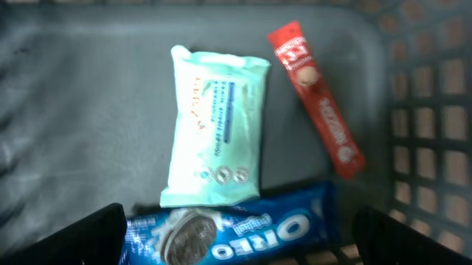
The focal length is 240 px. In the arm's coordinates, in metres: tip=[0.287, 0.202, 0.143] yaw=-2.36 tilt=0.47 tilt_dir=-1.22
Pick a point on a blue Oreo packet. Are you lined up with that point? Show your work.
Blue Oreo packet: pixel (262, 227)
Going straight down, the gripper lands at: (209, 170)
Gap right in the picture ≈ 0.045 m
Gap up in the picture ≈ -0.049 m
Picture right, in the arm's axes = (cos(yaw), sin(yaw)) = (cos(-2.36), sin(-2.36)) = (-0.710, -0.704)
Picture up, in the arm's axes = (-sin(yaw), cos(yaw)) = (0.704, -0.710)
Move = gap right × picture right + gap up × picture up = 0.045 × (-0.710, -0.704) + (-0.049) × (0.704, -0.710) = (-0.066, 0.003) m
Goal = tip + move = (0.287, 0.202) + (-0.066, 0.003) = (0.221, 0.205) m
Length of the move = √((-0.066)² + 0.003²) = 0.066 m
Lined up (within 0.02 m)? 0.066 ≥ 0.02, so no
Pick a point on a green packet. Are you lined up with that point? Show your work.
Green packet: pixel (220, 79)
Going straight down, the gripper lands at: (209, 170)
Gap right in the picture ≈ 0.007 m
Gap up in the picture ≈ 0.072 m
Picture right, in the arm's axes = (cos(yaw), sin(yaw)) = (cos(-2.36), sin(-2.36)) = (-0.710, -0.704)
Picture up, in the arm's axes = (-sin(yaw), cos(yaw)) = (0.704, -0.710)
Move = gap right × picture right + gap up × picture up = 0.007 × (-0.710, -0.704) + 0.072 × (0.704, -0.710) = (0.046, -0.056) m
Goal = tip + move = (0.287, 0.202) + (0.046, -0.056) = (0.333, 0.146) m
Length of the move = √(0.046² + (-0.056)²) = 0.072 m
Lined up (within 0.02 m)? 0.072 ≥ 0.02, so no
